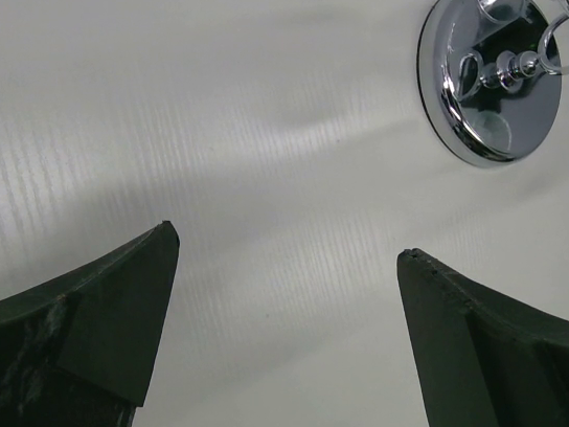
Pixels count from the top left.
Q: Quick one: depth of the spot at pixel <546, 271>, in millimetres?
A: It's roughly 364 millimetres from the lens.
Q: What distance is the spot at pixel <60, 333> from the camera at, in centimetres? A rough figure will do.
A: Close to 8 centimetres.
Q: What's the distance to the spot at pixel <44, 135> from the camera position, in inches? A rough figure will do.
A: Somewhere near 8 inches.
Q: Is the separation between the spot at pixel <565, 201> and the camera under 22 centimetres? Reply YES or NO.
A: NO
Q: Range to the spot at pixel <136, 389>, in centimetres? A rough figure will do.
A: The depth is 12 centimetres.
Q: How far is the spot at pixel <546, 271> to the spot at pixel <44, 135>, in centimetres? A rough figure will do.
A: It's about 40 centimetres.
